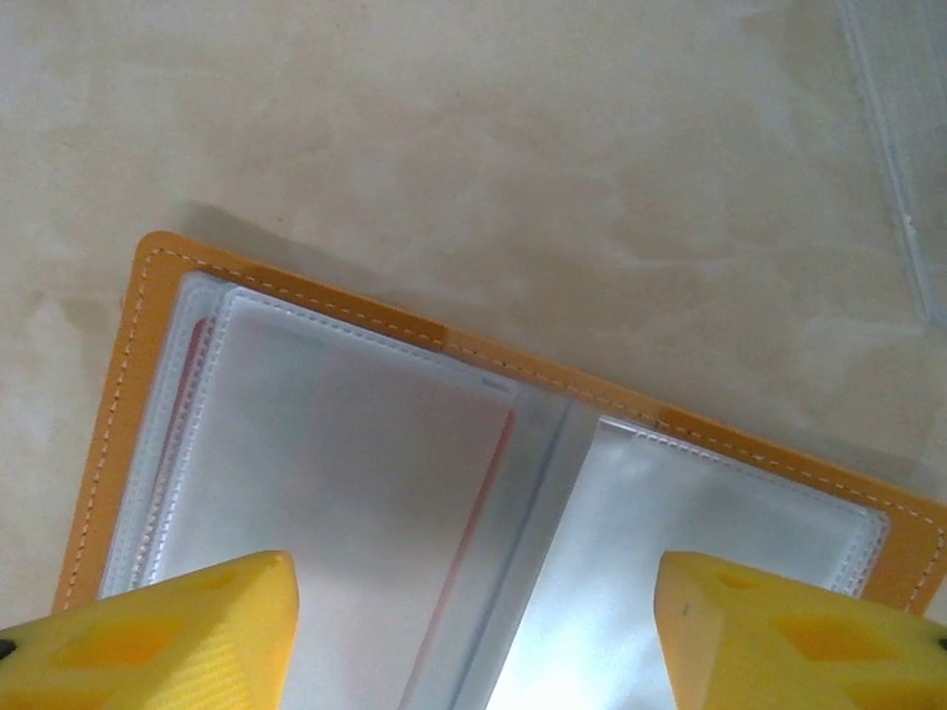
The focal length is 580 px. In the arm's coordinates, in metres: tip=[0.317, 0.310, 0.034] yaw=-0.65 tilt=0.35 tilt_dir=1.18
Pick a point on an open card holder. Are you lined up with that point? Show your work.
Open card holder: at (372, 474)
Spot straight below the gripper: (484, 539)
Offset right in the picture ≈ -0.020 m
Offset up in the picture ≈ 0.012 m
Picture right, in the arm's axes = (cos(yaw), sin(yaw)) = (cos(-0.65), sin(-0.65)) = (0.796, -0.605)
Picture up, in the arm's axes = (-sin(yaw), cos(yaw)) = (0.605, 0.796)
Move = offset right * picture right + offset up * picture up = -0.020 * (0.796, -0.605) + 0.012 * (0.605, 0.796) = (-0.009, 0.022) m
New position = tip + move = (0.317, 0.310) + (-0.009, 0.022) = (0.308, 0.332) m
Distance to move = sqrt((-0.009)^2 + 0.022^2) = 0.024 m
Lined up (within 0.02 m)? 0.024 >= 0.02, so no
